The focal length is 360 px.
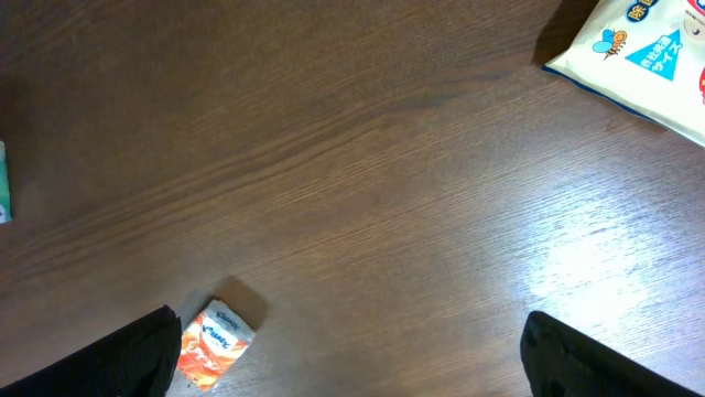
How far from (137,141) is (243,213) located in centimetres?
11.1

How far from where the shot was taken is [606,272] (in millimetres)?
309

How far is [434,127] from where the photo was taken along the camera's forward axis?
0.943 ft

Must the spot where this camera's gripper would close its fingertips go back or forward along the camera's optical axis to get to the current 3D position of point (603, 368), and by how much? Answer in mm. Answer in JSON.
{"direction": "back", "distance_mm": 29}

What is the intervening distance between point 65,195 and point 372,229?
285 millimetres

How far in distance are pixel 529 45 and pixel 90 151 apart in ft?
1.23

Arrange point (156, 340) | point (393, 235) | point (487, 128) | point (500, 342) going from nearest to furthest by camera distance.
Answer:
point (156, 340) < point (487, 128) < point (393, 235) < point (500, 342)

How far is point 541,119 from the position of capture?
0.918 ft

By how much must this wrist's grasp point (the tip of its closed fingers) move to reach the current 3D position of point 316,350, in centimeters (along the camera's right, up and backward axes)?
(-3.2, -11.5, -25.6)

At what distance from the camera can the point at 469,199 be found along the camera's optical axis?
301mm

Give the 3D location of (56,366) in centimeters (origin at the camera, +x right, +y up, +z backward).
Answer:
(-5.2, -3.0, -6.2)

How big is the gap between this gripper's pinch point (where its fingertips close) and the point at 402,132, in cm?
21.8

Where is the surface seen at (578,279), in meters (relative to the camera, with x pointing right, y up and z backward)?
(0.202, -0.072, -0.313)

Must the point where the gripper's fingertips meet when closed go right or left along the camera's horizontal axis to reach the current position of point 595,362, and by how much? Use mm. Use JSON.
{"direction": "right", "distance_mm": 47}

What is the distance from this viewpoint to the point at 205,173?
1.022ft

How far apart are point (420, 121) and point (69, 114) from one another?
11.80 inches

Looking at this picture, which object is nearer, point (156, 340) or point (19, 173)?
point (156, 340)

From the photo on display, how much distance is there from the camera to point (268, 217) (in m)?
0.32

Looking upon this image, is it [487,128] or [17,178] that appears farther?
[17,178]

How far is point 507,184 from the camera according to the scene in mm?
295

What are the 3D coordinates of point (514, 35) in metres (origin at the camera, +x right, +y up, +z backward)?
(0.124, 0.121, -0.266)

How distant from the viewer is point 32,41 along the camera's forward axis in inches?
11.54

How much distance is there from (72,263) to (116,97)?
0.17 metres

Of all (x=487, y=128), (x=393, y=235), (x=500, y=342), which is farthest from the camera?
(x=500, y=342)

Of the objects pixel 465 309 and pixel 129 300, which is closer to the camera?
pixel 465 309

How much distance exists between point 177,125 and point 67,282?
20.5 cm

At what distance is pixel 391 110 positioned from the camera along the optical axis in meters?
0.29
